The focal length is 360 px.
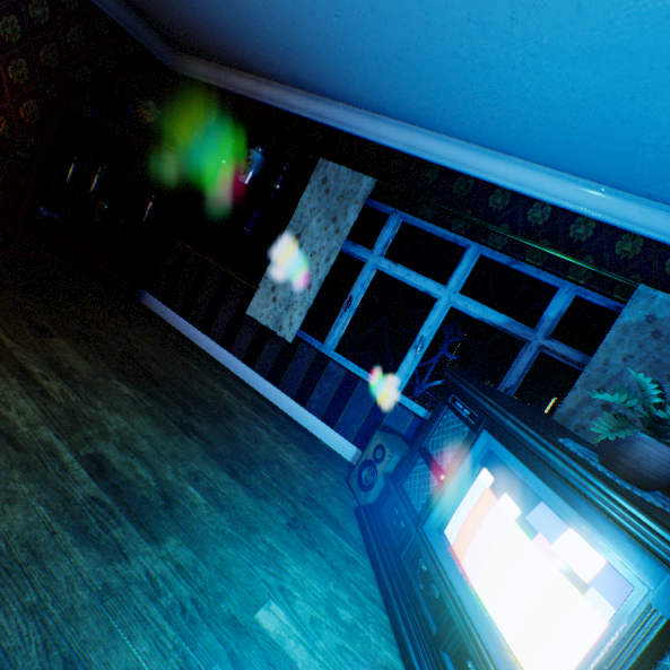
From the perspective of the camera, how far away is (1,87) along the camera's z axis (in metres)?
3.89

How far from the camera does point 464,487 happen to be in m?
2.25

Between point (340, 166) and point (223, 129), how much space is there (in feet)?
6.29

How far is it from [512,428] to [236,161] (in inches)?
170

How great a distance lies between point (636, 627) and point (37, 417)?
10.2 ft

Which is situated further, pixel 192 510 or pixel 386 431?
pixel 386 431

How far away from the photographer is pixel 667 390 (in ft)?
8.44

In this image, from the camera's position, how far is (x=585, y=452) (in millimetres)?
1946

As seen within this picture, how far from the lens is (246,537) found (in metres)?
2.18

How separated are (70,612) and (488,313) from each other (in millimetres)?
3338

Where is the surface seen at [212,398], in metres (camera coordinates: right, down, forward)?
(-1.18, 0.62, 3.55)

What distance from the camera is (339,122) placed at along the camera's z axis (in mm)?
3896

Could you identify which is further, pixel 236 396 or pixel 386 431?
pixel 236 396

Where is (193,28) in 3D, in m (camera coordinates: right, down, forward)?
(-1.52, -3.30, 3.94)

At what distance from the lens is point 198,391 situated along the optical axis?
3.53m

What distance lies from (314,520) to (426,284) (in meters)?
2.32

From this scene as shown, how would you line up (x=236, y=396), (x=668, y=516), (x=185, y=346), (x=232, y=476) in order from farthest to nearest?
(x=185, y=346)
(x=236, y=396)
(x=232, y=476)
(x=668, y=516)

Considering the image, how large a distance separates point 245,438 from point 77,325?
204 cm

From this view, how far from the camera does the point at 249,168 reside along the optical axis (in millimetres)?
4070

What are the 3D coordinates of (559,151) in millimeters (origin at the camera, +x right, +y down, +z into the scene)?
(1697, -1378, 2682)

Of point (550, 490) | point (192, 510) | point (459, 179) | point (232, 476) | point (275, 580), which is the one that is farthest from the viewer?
point (459, 179)

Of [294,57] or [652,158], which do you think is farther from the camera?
[294,57]

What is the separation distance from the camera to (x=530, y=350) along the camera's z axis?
315 cm
